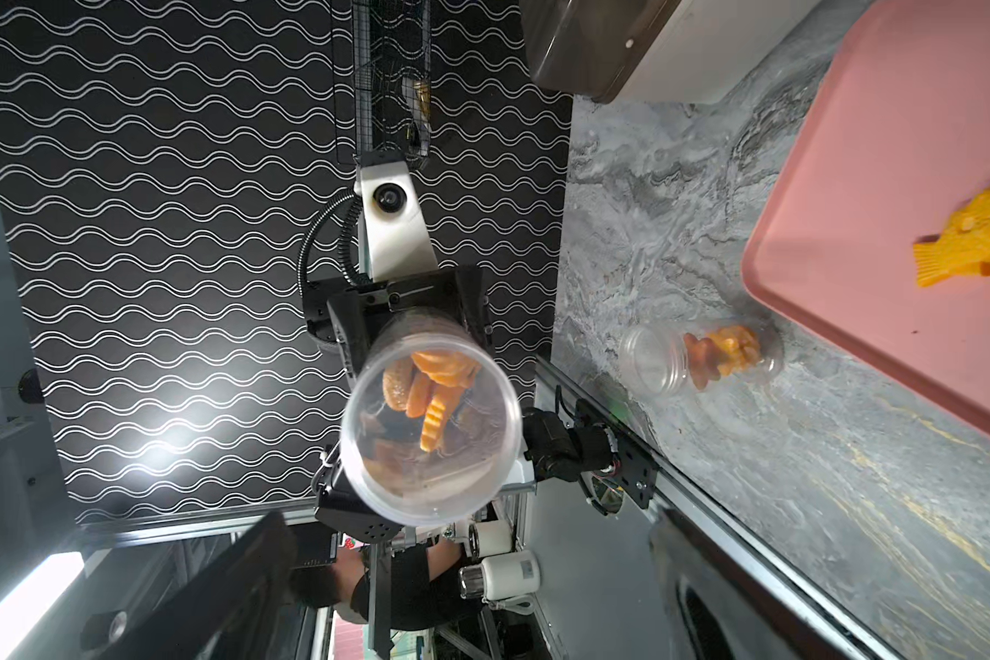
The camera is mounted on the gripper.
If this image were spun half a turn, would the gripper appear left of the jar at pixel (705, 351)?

no

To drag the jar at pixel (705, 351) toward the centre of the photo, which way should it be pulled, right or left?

left

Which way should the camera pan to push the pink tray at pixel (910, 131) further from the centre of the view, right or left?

left

